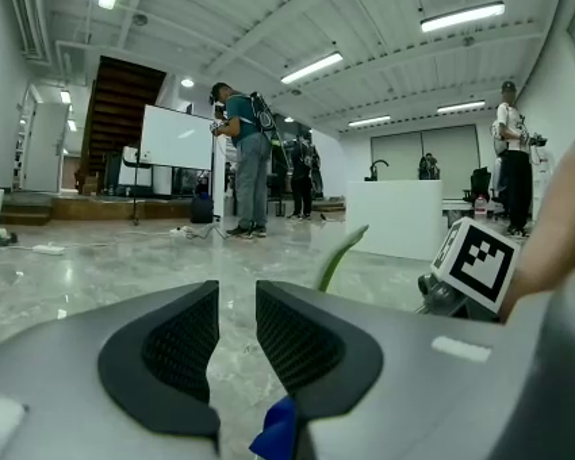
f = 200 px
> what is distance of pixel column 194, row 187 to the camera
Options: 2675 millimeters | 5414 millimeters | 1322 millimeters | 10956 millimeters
5414 millimeters
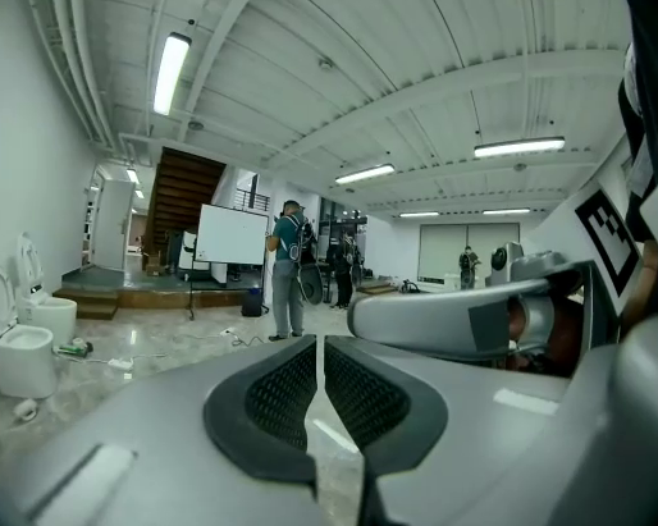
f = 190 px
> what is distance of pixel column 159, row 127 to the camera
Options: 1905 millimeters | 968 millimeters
1905 millimeters
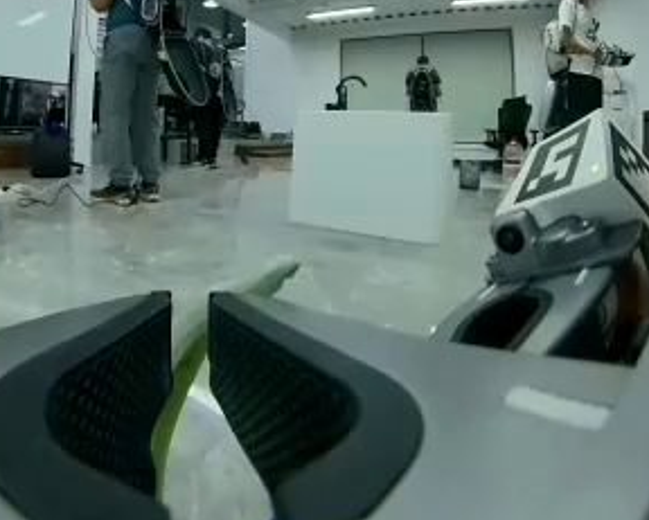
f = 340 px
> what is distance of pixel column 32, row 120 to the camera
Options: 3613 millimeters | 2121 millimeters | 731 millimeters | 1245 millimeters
3613 millimeters
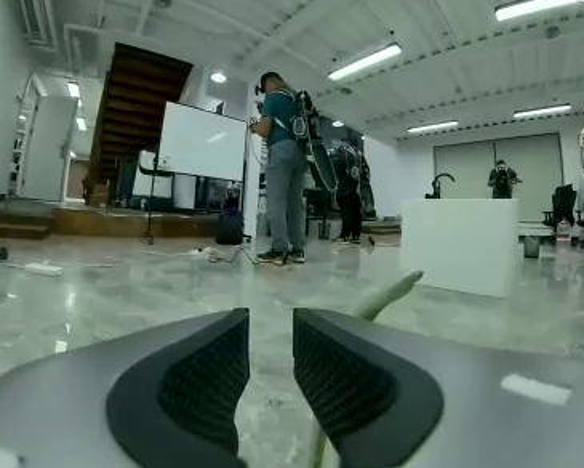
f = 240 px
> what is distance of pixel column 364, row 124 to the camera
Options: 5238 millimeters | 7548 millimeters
5238 millimeters
